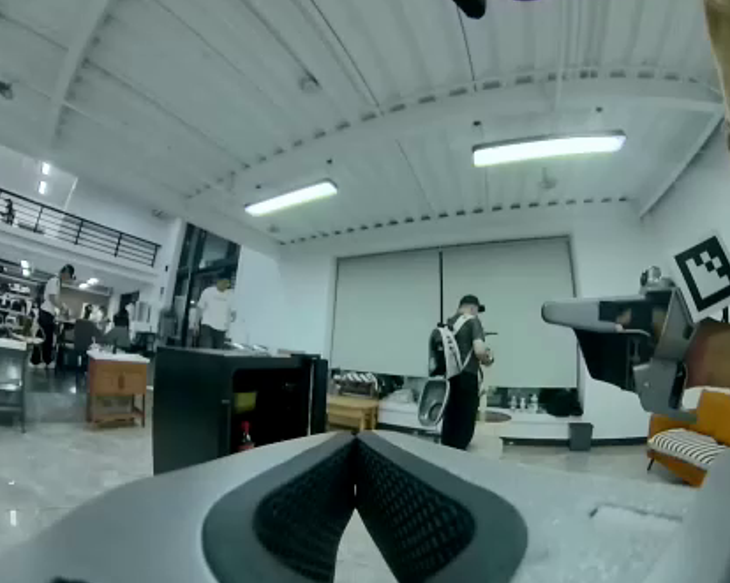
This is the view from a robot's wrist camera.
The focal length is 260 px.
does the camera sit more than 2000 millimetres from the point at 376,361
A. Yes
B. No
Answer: A
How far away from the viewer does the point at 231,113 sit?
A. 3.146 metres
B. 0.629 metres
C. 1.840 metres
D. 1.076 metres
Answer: C
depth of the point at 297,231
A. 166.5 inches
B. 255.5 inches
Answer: A
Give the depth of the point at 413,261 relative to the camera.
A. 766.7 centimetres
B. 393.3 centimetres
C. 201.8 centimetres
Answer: B
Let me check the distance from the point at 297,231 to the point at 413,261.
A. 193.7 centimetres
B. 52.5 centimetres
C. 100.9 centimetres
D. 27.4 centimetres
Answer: A
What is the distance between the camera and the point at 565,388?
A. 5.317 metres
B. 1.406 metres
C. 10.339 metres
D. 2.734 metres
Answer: D
